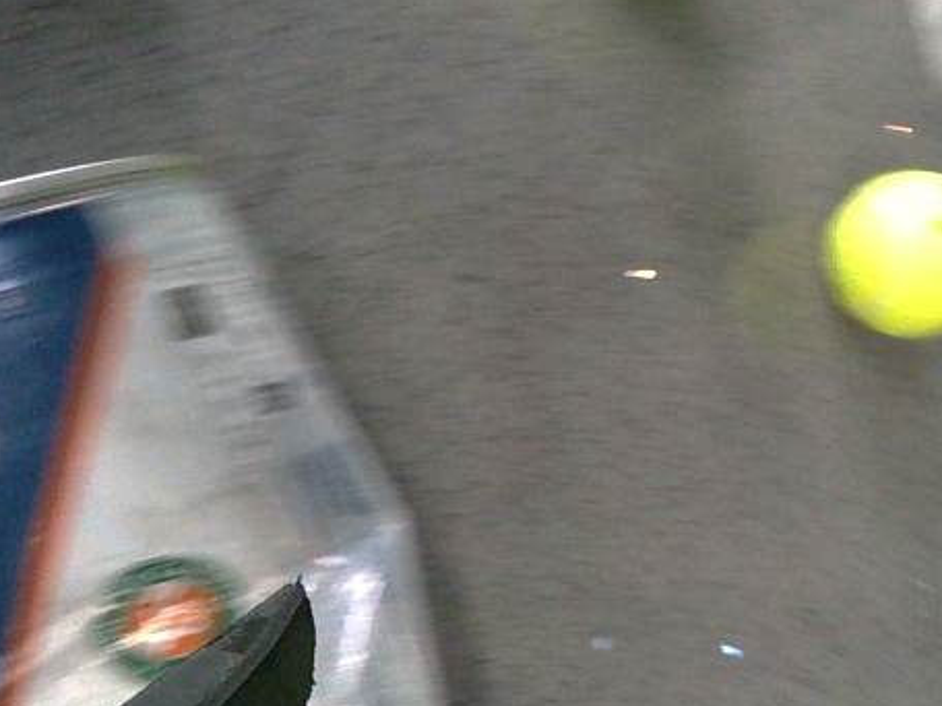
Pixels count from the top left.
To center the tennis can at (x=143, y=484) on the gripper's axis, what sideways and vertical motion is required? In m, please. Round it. 0.12 meters to the left / 0.05 meters down
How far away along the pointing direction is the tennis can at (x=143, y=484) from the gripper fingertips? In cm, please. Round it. 10 centimeters
